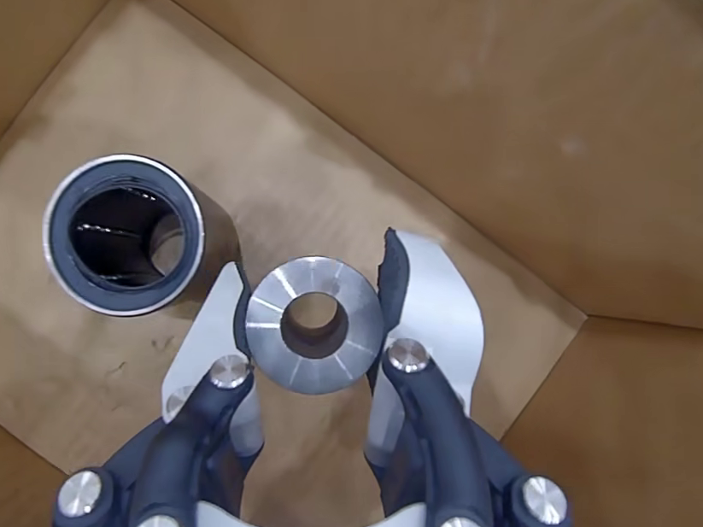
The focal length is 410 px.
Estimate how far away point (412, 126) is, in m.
0.154
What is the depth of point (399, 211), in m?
0.197
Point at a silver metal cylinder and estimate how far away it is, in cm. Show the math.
Location: (302, 354)
Endpoints: (300, 258), (327, 392)
Size in the image = sqrt((327 - 300)^2 + (392 - 258)^2) = 137 px
True size ≈ 3.5 cm
Distance = focal length * true size / size in the image = 410 * 3.5 / 137 = 10.5 cm
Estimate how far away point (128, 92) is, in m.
0.193
